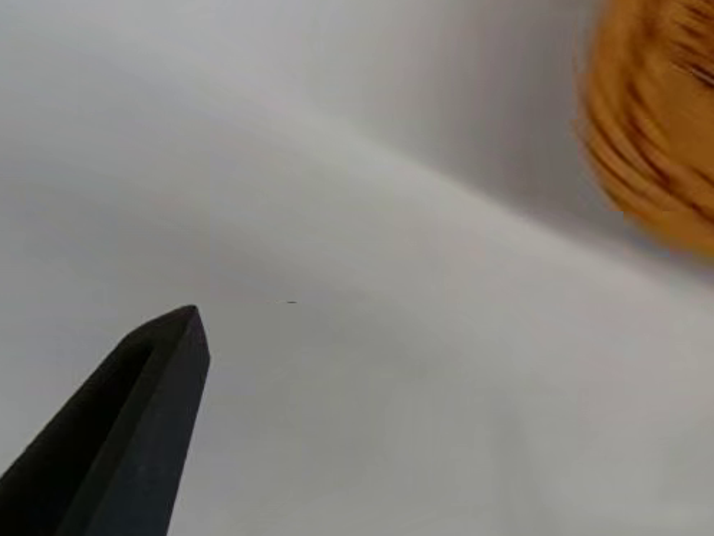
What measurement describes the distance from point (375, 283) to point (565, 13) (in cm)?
9.7

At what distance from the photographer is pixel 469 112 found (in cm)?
27.8

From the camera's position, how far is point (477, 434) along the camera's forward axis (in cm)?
30.1

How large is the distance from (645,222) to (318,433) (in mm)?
137

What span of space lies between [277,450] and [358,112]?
107 mm

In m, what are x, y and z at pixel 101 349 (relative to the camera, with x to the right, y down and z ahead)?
(-0.073, 0.025, 0.285)

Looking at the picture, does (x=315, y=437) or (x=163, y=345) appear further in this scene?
(x=315, y=437)

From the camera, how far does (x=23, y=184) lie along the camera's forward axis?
0.27 metres

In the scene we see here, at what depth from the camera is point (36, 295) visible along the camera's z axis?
28.0 centimetres

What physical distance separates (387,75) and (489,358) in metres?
0.09

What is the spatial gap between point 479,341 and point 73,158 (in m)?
0.13

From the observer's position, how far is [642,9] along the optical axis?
0.19 m

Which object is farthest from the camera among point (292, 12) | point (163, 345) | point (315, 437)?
point (315, 437)

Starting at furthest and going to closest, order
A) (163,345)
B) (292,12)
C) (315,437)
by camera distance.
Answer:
(315,437) → (292,12) → (163,345)

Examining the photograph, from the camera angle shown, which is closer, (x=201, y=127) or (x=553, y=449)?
(x=201, y=127)

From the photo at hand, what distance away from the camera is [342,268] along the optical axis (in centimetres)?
28.5

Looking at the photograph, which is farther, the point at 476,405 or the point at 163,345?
the point at 476,405

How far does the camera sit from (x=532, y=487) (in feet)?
1.01

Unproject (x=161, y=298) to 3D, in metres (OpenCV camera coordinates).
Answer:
(-0.056, 0.010, 0.283)

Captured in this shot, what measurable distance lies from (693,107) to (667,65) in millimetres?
17

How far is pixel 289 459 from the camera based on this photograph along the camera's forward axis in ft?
0.98

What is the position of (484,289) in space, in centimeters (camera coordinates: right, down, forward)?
(4.1, 0.7, 29.0)

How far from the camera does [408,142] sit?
27.8cm
